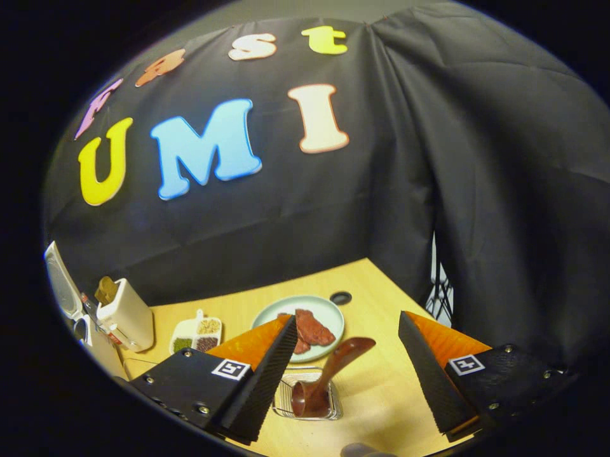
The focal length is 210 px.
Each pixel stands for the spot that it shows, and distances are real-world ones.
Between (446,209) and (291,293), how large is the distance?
0.544 metres

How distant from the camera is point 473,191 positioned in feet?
1.446

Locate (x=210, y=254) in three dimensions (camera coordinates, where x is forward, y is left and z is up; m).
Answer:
(0.617, 0.315, -0.091)

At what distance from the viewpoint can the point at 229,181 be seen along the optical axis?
0.588m

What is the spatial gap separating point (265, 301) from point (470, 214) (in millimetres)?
655

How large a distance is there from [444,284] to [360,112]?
83.1 centimetres

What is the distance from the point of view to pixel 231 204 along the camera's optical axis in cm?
60.3

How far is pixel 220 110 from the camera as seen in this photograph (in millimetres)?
514

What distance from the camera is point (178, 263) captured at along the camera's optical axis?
59.2 cm

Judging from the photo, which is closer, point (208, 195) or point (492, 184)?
point (492, 184)

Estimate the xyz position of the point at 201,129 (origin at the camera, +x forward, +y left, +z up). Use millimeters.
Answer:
(518, 345, 346)

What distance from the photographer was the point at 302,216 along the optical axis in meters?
0.649

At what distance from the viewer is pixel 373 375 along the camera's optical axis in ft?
0.777

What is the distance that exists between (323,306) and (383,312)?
131mm

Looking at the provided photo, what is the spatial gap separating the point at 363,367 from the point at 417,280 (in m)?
0.552

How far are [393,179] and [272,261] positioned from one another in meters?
0.513

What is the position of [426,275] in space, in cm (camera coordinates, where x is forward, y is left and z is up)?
(68.4, -47.0, -21.5)

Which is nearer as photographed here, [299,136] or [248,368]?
[248,368]

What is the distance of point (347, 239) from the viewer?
686mm

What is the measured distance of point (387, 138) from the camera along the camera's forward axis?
0.604 metres

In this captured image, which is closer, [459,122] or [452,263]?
[459,122]
